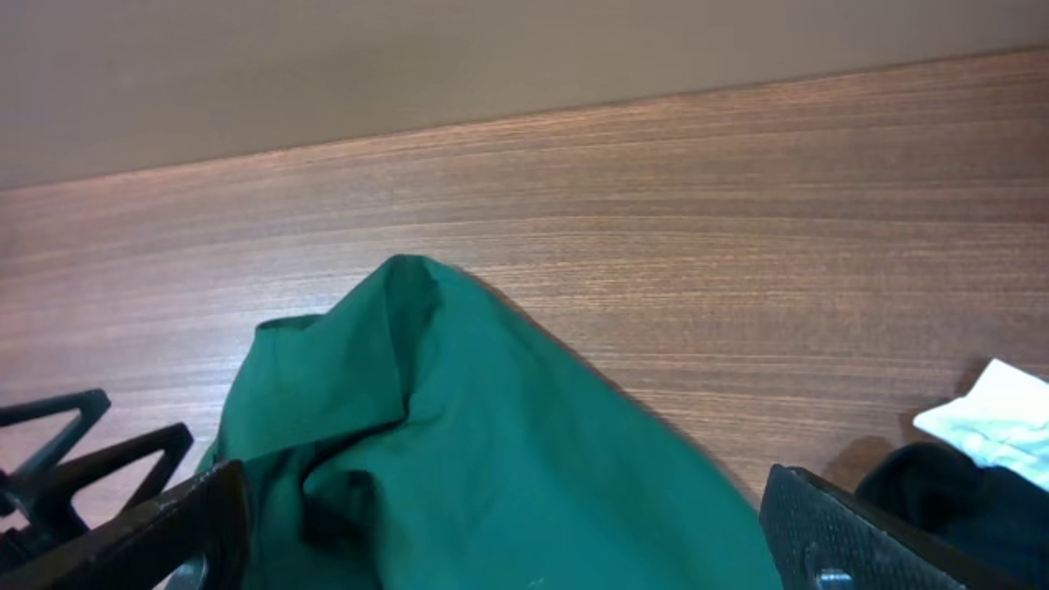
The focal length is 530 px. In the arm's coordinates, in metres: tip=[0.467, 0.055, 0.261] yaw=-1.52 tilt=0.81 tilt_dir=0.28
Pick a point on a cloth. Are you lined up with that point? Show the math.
Cloth: at (992, 423)
Going straight down, the gripper lands at: (615, 492)
Error right in the picture ≈ 0.205 m
Error up in the picture ≈ 0.036 m
Picture right, in the arm's axes = (cos(yaw), sin(yaw)) = (cos(-1.52), sin(-1.52)) = (0.051, -0.999)
Picture up, in the arm's axes = (-sin(yaw), cos(yaw)) = (0.999, 0.051)
Move = error right * picture right + error up * picture up = 0.205 * (0.051, -0.999) + 0.036 * (0.999, 0.051) = (0.046, -0.203) m
Target = tip + move = (0.467, 0.055) + (0.046, -0.203) = (0.513, -0.148) m
Distance to move = sqrt(0.046^2 + (-0.203)^2) = 0.208 m
Lined up (within 0.02 m)? 0.208 >= 0.02, so no
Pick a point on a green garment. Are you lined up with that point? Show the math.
Green garment: at (456, 466)
Going straight down, the gripper lands at: (615, 492)
Error right in the picture ≈ -0.099 m
Error up in the picture ≈ 0.015 m
Picture right, in the arm's axes = (cos(yaw), sin(yaw)) = (cos(-1.52), sin(-1.52)) = (0.051, -0.999)
Picture up, in the arm's axes = (-sin(yaw), cos(yaw)) = (0.999, 0.051)
Move = error right * picture right + error up * picture up = -0.099 * (0.051, -0.999) + 0.015 * (0.999, 0.051) = (0.010, 0.100) m
Target = tip + move = (0.467, 0.055) + (0.010, 0.100) = (0.477, 0.155) m
Distance to move = sqrt(0.010^2 + 0.100^2) = 0.100 m
Lined up (within 0.02 m)? 0.100 >= 0.02, so no
